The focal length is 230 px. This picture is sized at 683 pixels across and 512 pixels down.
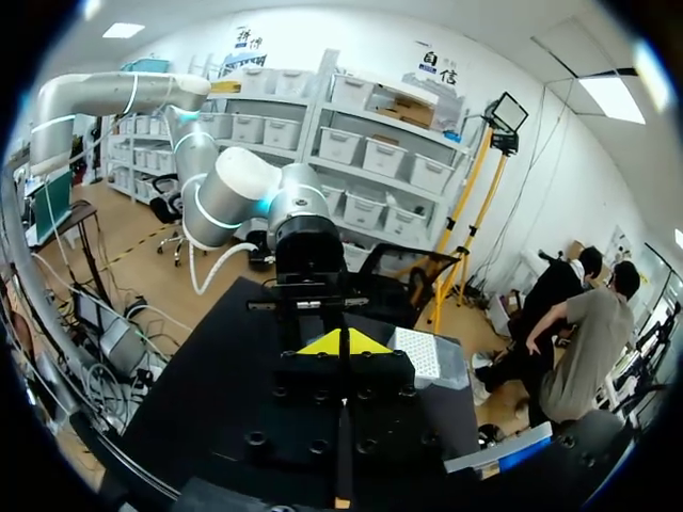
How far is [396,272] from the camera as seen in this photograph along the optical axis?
1.037 m

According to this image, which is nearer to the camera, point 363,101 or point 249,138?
point 363,101

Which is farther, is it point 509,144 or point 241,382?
point 509,144

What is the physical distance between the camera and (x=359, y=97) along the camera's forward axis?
4.262 feet

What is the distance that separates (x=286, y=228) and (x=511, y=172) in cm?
240.2

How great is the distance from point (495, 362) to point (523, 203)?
1.644 metres

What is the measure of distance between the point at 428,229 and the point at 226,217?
189.0cm

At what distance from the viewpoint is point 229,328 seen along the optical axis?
1.464 feet

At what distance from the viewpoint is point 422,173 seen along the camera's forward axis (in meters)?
1.459

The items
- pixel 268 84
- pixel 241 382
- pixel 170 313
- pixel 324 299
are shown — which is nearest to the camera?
pixel 324 299

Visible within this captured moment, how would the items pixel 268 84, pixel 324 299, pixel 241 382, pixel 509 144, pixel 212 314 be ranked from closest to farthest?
pixel 324 299 < pixel 241 382 < pixel 212 314 < pixel 509 144 < pixel 268 84

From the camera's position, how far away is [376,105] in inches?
64.03

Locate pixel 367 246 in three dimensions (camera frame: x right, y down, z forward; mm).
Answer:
(189, -24, 1993)

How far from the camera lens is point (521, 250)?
202.9 centimetres

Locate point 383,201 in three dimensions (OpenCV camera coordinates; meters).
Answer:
(0.279, -0.363, 1.645)

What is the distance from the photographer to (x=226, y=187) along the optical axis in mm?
270

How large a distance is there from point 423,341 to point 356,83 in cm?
155.5

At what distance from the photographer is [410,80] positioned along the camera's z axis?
1.546 m

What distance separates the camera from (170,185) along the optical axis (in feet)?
5.748

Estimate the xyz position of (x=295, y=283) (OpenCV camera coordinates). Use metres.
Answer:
(-0.055, 0.036, 0.238)

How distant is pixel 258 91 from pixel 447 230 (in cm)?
180.7

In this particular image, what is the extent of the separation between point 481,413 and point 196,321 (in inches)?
79.77

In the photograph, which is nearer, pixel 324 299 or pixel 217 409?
pixel 324 299
